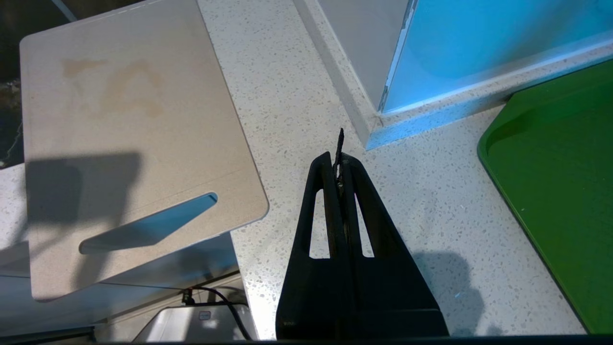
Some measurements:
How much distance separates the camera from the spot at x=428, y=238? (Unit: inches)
12.4 in
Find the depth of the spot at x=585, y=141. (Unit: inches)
13.9 in
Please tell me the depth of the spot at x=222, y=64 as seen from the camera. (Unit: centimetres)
41.9 cm
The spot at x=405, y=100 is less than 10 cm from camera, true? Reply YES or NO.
NO
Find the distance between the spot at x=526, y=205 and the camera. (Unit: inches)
12.8 in
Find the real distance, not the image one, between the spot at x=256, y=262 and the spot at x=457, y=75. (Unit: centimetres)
27.8 cm
